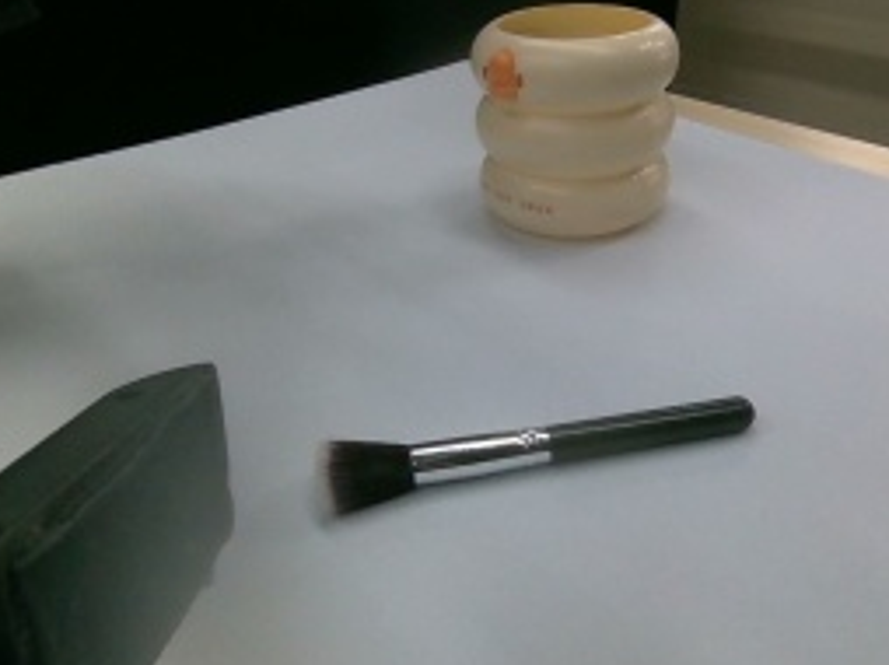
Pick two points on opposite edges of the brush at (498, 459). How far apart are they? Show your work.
True size ≈ 13.9 cm
Endpoints: (330, 479), (741, 432)
Size in pixels = √((741 - 330)² + (479 - 432)²) = 414 px
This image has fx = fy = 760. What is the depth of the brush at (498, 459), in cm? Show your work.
Distance = focal length × true size / size in pixels = 760 × 13.9 / 414 = 25.5 cm
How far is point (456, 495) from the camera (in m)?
0.247
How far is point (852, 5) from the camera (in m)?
1.409
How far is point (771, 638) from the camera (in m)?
0.198
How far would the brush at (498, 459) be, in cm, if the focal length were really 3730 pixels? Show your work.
Distance = focal length × true size / size in pixels = 3730 × 13.9 / 414 = 125.2 cm
